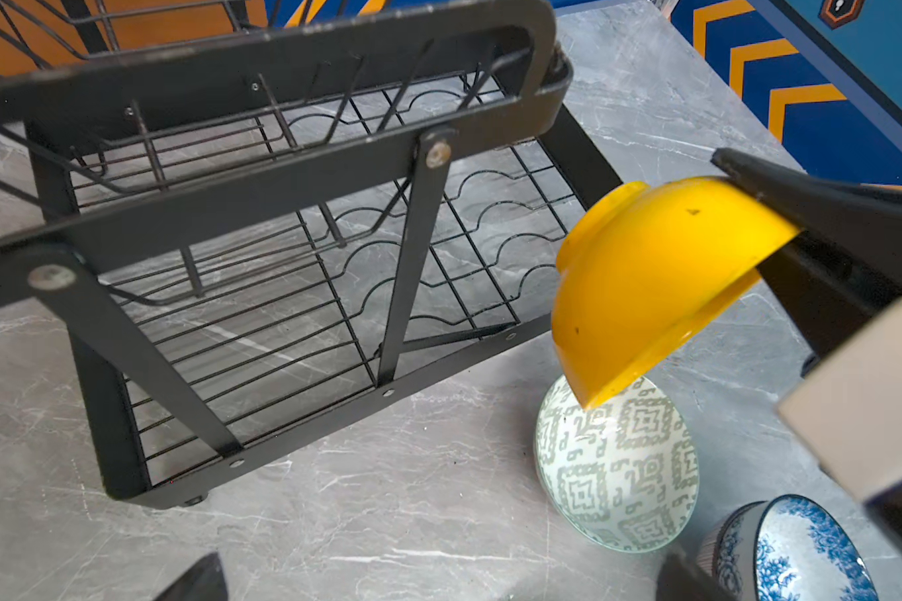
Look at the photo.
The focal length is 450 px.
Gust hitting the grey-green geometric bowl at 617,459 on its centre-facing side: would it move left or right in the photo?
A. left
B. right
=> B
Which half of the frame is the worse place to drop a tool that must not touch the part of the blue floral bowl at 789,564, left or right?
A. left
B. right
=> B
